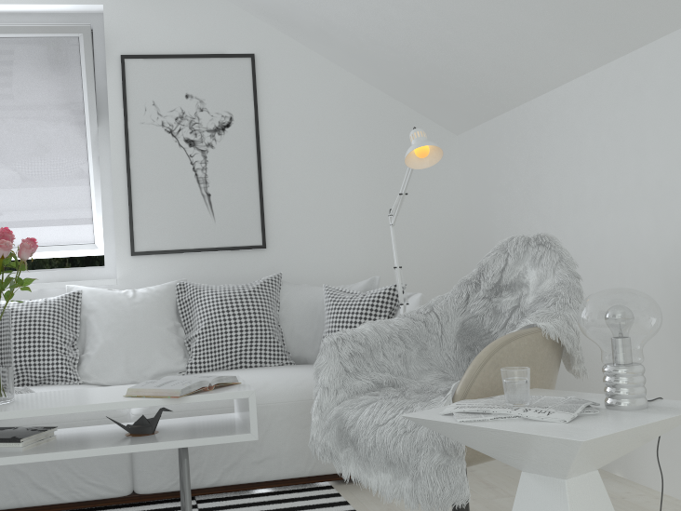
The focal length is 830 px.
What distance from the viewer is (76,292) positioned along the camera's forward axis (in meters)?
3.90

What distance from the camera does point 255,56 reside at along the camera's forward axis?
14.8 ft

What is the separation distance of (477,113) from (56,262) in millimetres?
5493

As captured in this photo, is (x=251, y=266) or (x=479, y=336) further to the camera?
(x=251, y=266)

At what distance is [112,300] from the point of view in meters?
3.85

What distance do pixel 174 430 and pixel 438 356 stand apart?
3.08ft

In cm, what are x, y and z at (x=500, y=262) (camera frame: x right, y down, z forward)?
(56, 3, 294)

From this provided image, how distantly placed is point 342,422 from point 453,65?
2.04 metres

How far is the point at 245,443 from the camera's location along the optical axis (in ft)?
10.9

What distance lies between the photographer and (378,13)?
12.4 feet

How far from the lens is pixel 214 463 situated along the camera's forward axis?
3.30 meters

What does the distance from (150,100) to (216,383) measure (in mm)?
2127

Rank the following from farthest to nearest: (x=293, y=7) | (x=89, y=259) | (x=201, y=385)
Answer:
(x=89, y=259), (x=293, y=7), (x=201, y=385)

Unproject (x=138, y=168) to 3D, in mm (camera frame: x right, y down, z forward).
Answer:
(-1073, -459, 4314)

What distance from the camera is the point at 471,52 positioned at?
146 inches

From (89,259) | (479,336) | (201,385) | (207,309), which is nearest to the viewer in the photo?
(201,385)

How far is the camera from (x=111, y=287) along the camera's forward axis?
14.0 feet

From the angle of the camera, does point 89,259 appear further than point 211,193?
Yes

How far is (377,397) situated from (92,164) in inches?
103

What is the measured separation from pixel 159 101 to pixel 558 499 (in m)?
3.17

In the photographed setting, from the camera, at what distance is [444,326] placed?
115 inches

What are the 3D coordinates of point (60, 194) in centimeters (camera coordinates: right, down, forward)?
(-158, -34, 457)

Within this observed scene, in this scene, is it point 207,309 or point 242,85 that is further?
point 242,85
